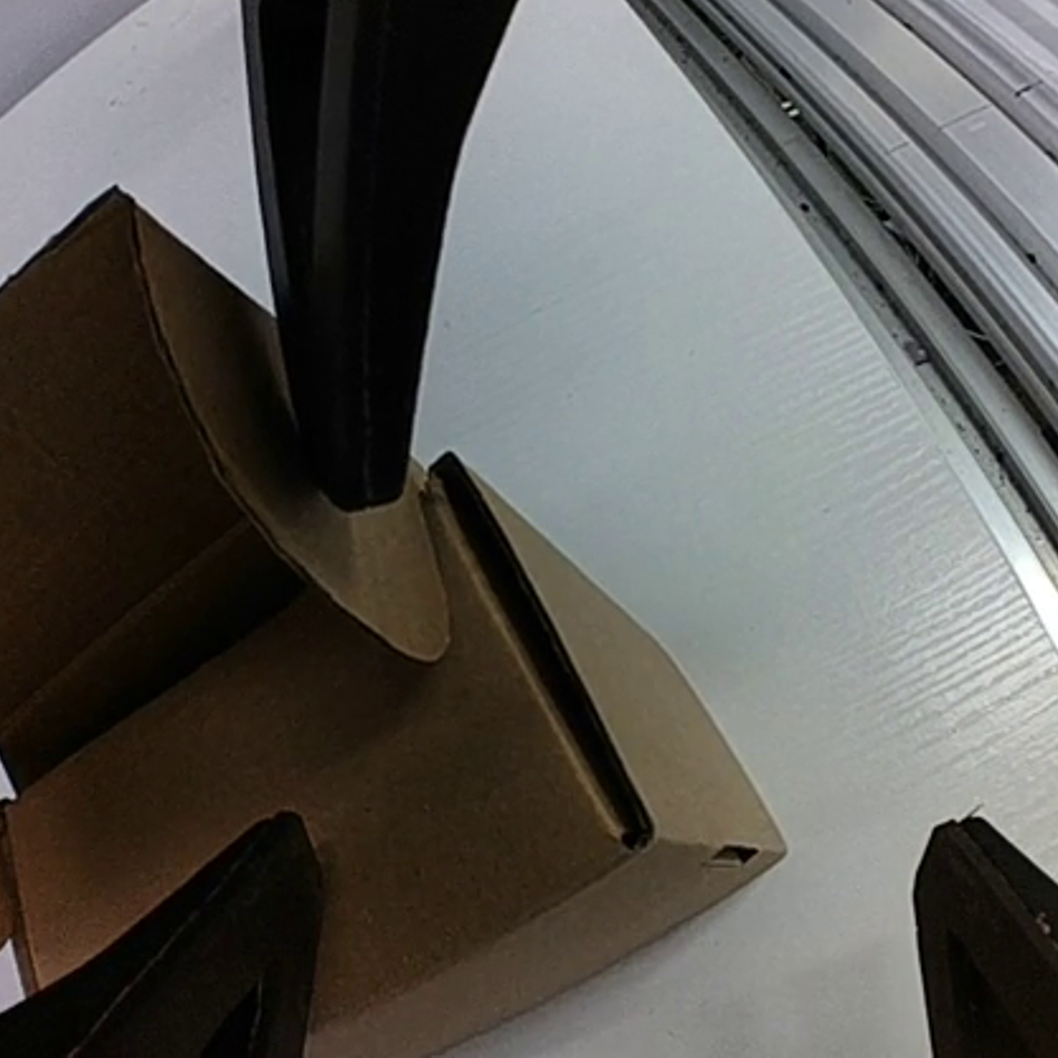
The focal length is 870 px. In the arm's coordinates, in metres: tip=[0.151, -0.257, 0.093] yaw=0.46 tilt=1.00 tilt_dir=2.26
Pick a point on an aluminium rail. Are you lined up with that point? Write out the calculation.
Aluminium rail: at (1054, 222)
Spot straight below the gripper: (620, 880)
Gap right in the picture ≈ 0.093 m
Gap up in the picture ≈ 0.150 m
Picture right, in the arm's axes = (cos(yaw), sin(yaw)) = (cos(0.46), sin(0.46)) = (0.896, 0.444)
Picture up, in the arm's axes = (-sin(yaw), cos(yaw)) = (-0.444, 0.896)
Move = gap right * picture right + gap up * picture up = 0.093 * (0.896, 0.444) + 0.150 * (-0.444, 0.896) = (0.017, 0.176) m
New position = tip + move = (0.151, -0.257) + (0.017, 0.176) = (0.168, -0.081) m
Length of the move = sqrt(0.017^2 + 0.176^2) = 0.177 m
Lined up (within 0.02 m)? 0.177 >= 0.02, so no
